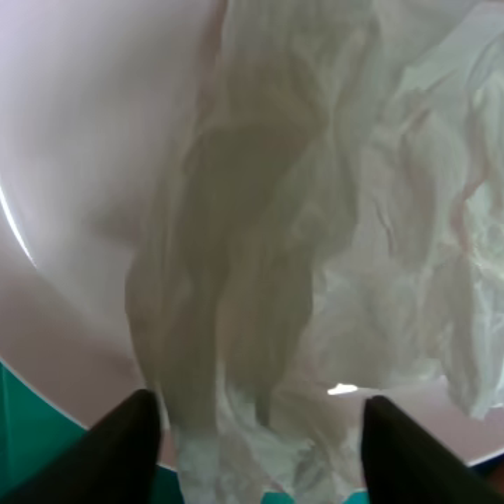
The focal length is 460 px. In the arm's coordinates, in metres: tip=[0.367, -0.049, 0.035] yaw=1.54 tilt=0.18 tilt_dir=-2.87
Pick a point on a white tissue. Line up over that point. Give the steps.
White tissue: pixel (423, 132)
Going straight down, the gripper lands at: (257, 414)
Error right in the picture ~ 0.033 m
Error up in the picture ~ 0.057 m
Picture right, in the arm's axes = (cos(yaw), sin(yaw)) = (cos(1.54), sin(1.54)) = (0.031, 1.000)
Picture up, in the arm's axes = (-sin(yaw), cos(yaw)) = (-1.000, 0.031)
Move = error right * picture right + error up * picture up = 0.033 * (0.031, 1.000) + 0.057 * (-1.000, 0.031) = (-0.056, 0.035) m
New position = tip + move = (0.367, -0.049) + (-0.056, 0.035) = (0.311, -0.014) m
Distance to move = sqrt((-0.056)**2 + 0.035**2) = 0.066 m
Lined up before moving (within 0.02 m)? 0.066 >= 0.02, so no
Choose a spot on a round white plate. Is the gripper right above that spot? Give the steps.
Round white plate: pixel (25, 90)
Going straight down, the gripper lands at: (257, 414)
Error right in the picture ~ -0.059 m
Error up in the picture ~ 0.066 m
Picture right, in the arm's axes = (cos(yaw), sin(yaw)) = (cos(1.54), sin(1.54)) = (0.031, 1.000)
Picture up, in the arm's axes = (-sin(yaw), cos(yaw)) = (-1.000, 0.031)
Move = error right * picture right + error up * picture up = -0.059 * (0.031, 1.000) + 0.066 * (-1.000, 0.031) = (-0.068, -0.057) m
New position = tip + move = (0.367, -0.049) + (-0.068, -0.057) = (0.299, -0.106) m
Distance to move = sqrt((-0.068)**2 + (-0.057)**2) = 0.089 m
Lined up (within 0.02 m)? 0.089 >= 0.02, so no
